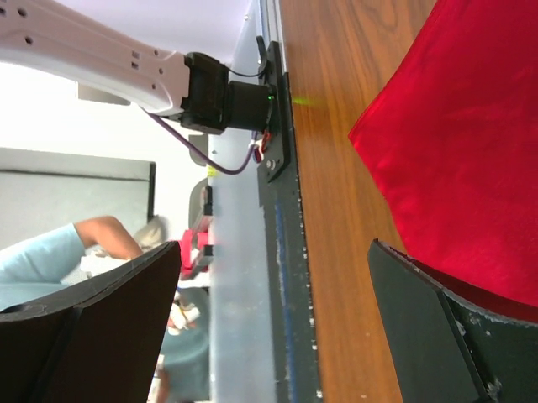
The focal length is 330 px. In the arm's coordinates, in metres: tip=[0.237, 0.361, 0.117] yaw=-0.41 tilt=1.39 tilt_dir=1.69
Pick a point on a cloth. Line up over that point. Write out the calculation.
Cloth: at (445, 140)
Spot straight below the gripper: (444, 247)
Error right in the image ≈ 0.005 m
Error up in the image ≈ 0.060 m
Image right, in the arm's axes = (cos(yaw), sin(yaw)) = (cos(-0.41), sin(-0.41)) = (0.917, -0.399)
Image up, in the arm's axes = (-sin(yaw), cos(yaw)) = (0.399, 0.917)
Move = error right × image right + error up × image up = 0.005 × (0.917, -0.399) + 0.060 × (0.399, 0.917) = (0.029, 0.053) m
New position = tip + move = (0.237, 0.361) + (0.029, 0.053) = (0.266, 0.414) m
Length of the move = √(0.029² + 0.053²) = 0.060 m
Lined up to begin with (within 0.02 m)? 0.060 ≥ 0.02, so no
